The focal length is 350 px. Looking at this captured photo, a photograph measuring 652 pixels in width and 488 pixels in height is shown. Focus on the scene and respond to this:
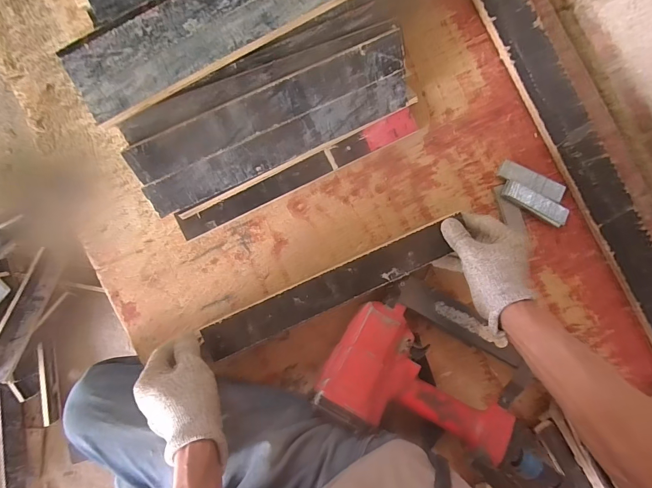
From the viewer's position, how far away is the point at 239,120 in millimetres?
431

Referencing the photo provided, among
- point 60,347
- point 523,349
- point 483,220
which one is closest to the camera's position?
point 523,349

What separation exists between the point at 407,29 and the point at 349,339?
459 mm

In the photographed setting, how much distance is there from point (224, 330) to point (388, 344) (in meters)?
0.211

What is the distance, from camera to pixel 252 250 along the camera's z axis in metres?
0.508

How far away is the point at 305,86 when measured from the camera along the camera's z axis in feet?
1.422

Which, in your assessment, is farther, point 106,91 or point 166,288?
point 166,288

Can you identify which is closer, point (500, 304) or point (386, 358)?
point (500, 304)

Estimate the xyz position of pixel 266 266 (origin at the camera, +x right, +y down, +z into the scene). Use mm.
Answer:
(-87, 33, 509)

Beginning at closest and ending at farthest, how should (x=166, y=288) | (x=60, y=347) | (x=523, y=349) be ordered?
(x=523, y=349) < (x=166, y=288) < (x=60, y=347)

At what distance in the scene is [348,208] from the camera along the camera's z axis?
0.517 metres

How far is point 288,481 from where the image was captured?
0.388 metres

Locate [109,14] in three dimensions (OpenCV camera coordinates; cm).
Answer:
(-27.2, -28.9, 43.6)

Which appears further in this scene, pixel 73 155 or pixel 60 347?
pixel 60 347

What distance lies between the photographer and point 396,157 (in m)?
0.517

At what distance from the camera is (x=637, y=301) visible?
52.3cm

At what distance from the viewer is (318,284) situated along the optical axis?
1.488ft

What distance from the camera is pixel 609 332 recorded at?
538mm

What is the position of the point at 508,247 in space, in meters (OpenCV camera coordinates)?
(0.209, 0.004, 0.400)

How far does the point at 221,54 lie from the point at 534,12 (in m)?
0.462

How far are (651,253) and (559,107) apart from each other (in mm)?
261

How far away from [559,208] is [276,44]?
18.15 inches

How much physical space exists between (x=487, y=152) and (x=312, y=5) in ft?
1.038
